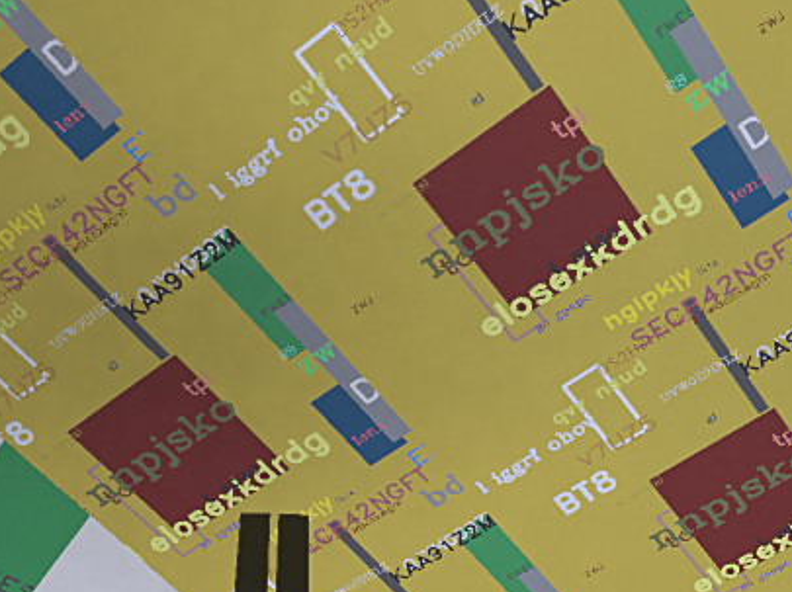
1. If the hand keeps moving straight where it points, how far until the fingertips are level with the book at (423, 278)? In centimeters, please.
Roughly 6.5 cm
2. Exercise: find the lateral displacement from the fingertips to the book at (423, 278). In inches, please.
Right: 0.9 in
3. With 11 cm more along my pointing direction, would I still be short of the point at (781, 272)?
No
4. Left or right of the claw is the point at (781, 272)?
Right
